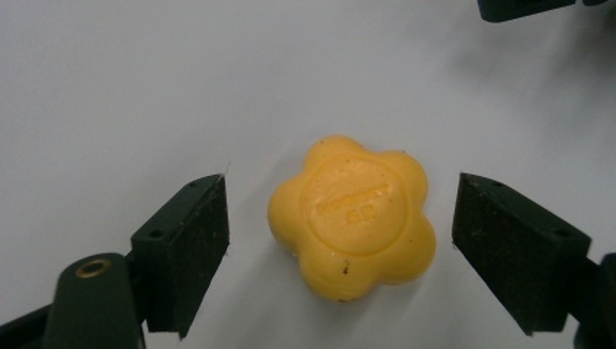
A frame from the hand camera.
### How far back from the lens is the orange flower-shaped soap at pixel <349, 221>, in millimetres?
112mm

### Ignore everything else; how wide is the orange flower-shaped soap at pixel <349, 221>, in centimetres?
5.9cm

